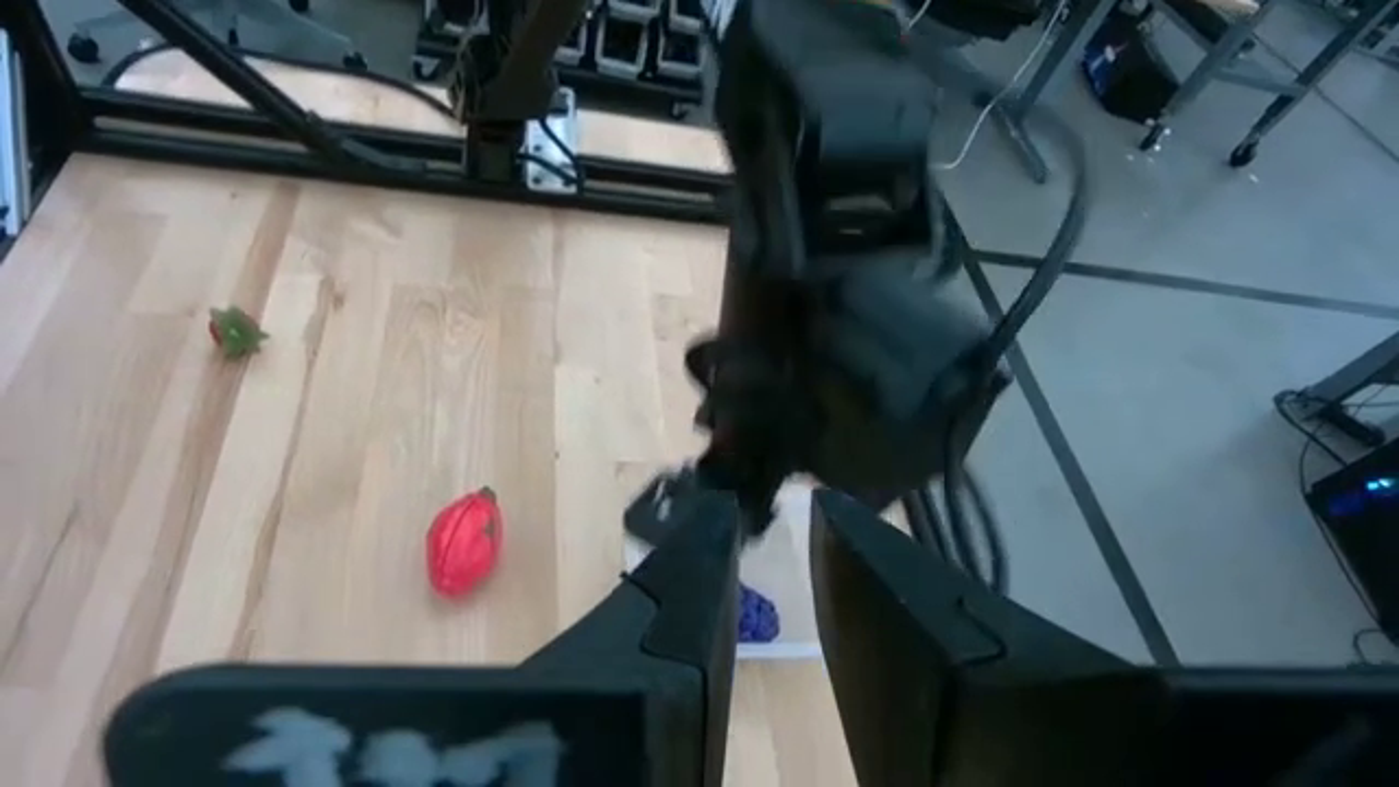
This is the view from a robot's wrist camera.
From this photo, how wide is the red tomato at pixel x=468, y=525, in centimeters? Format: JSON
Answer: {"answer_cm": 4.7}
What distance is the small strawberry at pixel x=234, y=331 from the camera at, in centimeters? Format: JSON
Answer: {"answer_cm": 52.5}
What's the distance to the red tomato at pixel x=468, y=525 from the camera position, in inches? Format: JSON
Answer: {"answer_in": 18.5}
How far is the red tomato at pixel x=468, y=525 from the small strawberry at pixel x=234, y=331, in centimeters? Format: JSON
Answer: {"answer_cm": 24.4}
